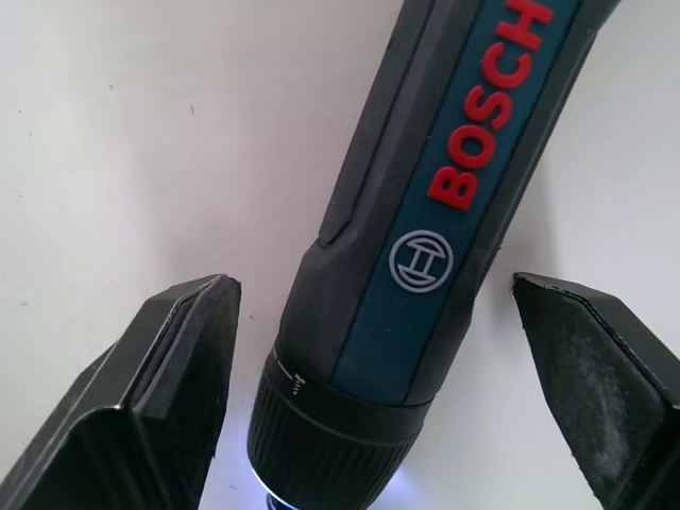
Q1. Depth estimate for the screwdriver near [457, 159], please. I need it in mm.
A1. 73

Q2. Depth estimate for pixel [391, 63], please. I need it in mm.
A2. 76

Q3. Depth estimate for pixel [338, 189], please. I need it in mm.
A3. 83

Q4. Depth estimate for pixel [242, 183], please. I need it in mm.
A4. 102

